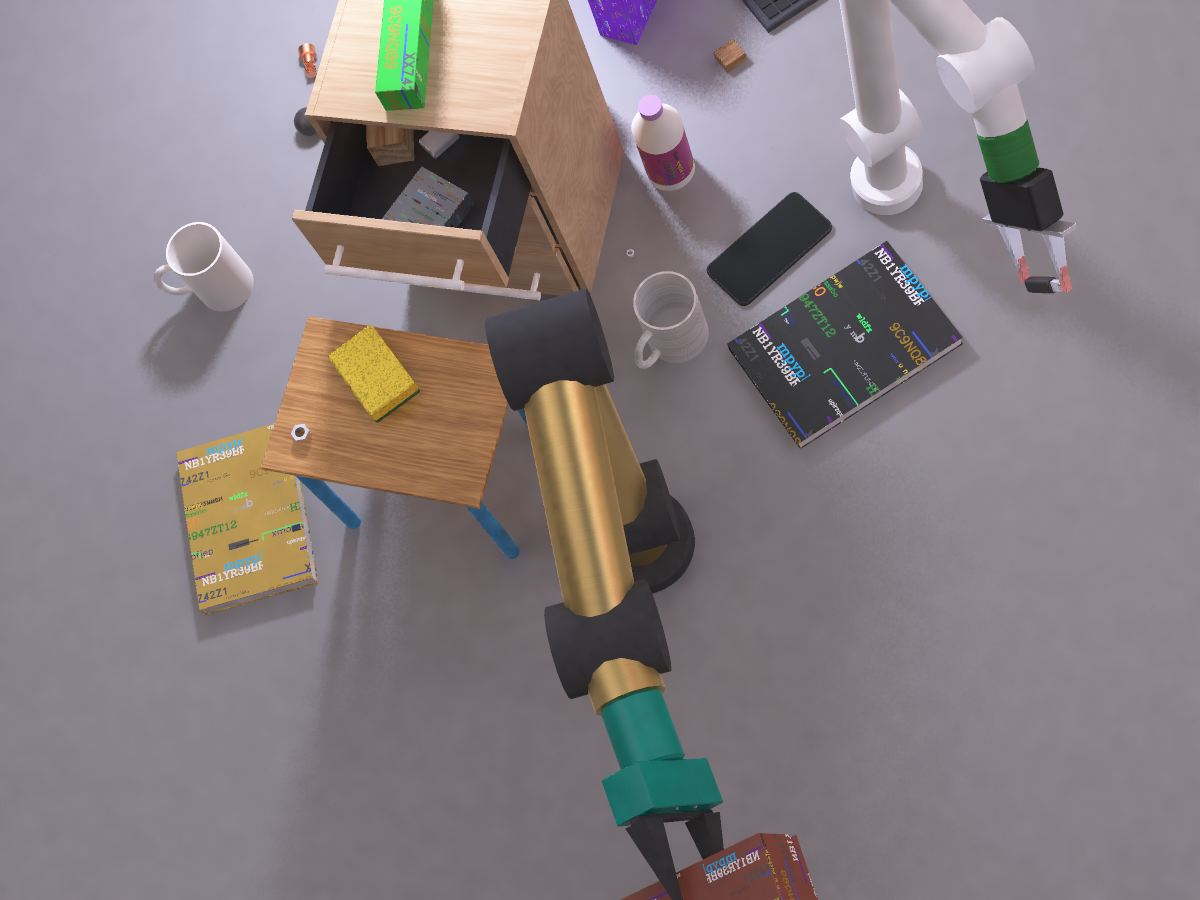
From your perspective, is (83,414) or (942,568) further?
(83,414)

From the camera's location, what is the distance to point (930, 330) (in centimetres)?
234.2

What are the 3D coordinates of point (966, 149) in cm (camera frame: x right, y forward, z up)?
(47.5, 244.2, 38.9)

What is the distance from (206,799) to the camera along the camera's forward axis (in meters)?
2.337

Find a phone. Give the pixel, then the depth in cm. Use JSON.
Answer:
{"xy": [769, 248], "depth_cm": 243.9}

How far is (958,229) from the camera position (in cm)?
240.5

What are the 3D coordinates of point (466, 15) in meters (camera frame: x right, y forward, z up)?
(-0.153, 2.158, 0.497)

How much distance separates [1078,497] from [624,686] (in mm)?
672

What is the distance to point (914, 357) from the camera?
7.657ft

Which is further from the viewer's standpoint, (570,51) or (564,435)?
(570,51)

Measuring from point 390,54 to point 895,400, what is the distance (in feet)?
2.457

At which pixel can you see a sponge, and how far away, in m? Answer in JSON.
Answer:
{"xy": [373, 373], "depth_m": 2.182}

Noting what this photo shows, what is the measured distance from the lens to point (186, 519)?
96.48 inches

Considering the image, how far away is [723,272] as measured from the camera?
8.004 ft

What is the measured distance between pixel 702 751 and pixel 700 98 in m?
0.888

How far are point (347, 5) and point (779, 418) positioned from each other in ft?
2.379

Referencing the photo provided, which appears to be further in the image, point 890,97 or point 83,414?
point 83,414

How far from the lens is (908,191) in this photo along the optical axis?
239.8 centimetres

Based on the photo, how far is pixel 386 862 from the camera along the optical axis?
226.5 centimetres
